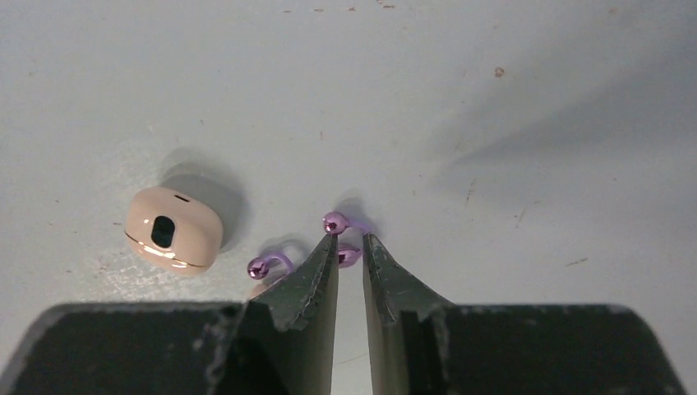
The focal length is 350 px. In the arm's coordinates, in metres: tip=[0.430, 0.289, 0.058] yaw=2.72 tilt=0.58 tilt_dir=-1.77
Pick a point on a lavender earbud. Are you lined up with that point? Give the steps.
Lavender earbud: pixel (337, 222)
Going straight down, the gripper lands at: (361, 206)
Error right in the image ≈ -0.013 m
Error up in the image ≈ -0.009 m
Image right, in the arm's axes = (cos(yaw), sin(yaw)) = (cos(2.72), sin(2.72)) = (-0.912, 0.409)
Image up, in the arm's axes = (-sin(yaw), cos(yaw)) = (-0.409, -0.912)
Move = error right × image right + error up × image up = -0.013 × (-0.912, 0.409) + (-0.009) × (-0.409, -0.912) = (0.016, 0.003) m
Target = tip + move = (0.430, 0.289) + (0.016, 0.003) = (0.446, 0.292) m
Length of the move = √(0.016² + 0.003²) = 0.016 m
Lined up (within 0.02 m)? 0.016 < 0.02, so yes
